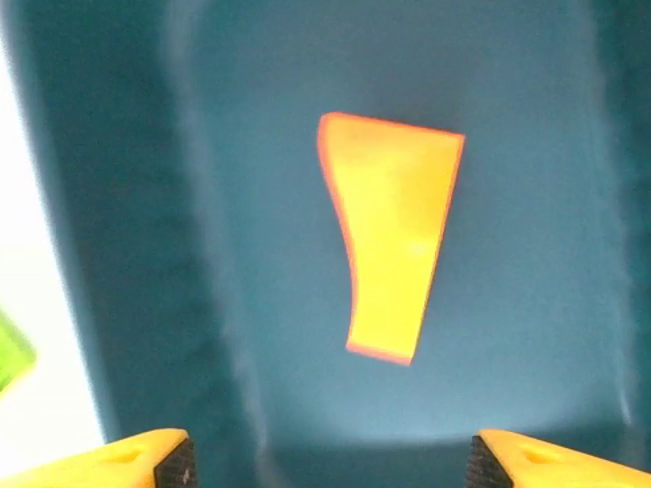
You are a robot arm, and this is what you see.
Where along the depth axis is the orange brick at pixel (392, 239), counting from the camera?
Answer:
The depth is 0.145 m.
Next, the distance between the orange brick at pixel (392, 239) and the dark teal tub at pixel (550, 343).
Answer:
It's about 0.070 m.
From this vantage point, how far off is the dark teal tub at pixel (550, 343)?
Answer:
0.171 m or so.
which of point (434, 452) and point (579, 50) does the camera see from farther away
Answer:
It would be point (434, 452).
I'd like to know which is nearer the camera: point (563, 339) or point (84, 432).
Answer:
The nearer one is point (563, 339).
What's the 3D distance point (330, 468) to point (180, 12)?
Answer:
Close to 0.171 m.
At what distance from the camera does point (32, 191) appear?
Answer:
I'd say 0.207 m.
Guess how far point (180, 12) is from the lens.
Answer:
Roughly 0.176 m.
